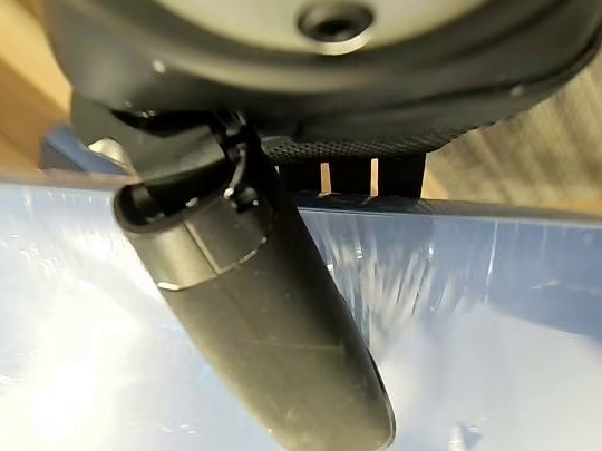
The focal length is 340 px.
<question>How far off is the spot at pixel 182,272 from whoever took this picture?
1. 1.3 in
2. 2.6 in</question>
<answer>2</answer>
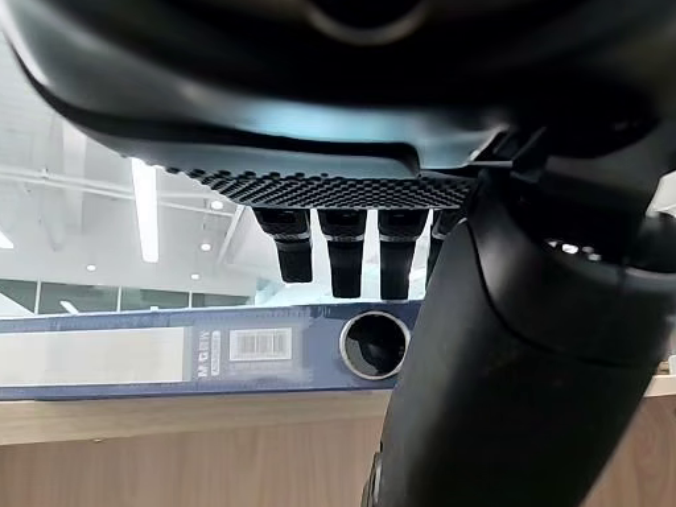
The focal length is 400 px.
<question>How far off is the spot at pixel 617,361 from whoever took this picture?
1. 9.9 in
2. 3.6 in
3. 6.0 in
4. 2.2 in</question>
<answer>4</answer>
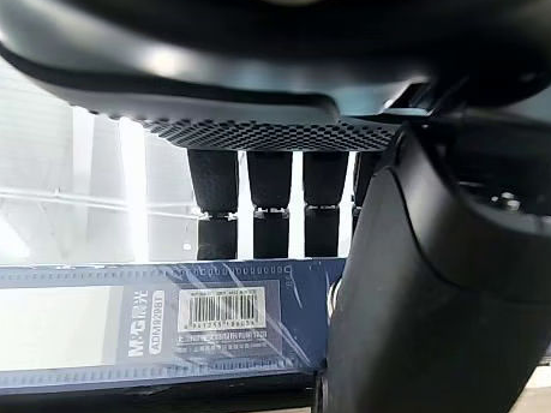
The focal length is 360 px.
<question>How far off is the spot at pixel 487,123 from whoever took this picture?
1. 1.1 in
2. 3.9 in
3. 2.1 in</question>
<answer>3</answer>
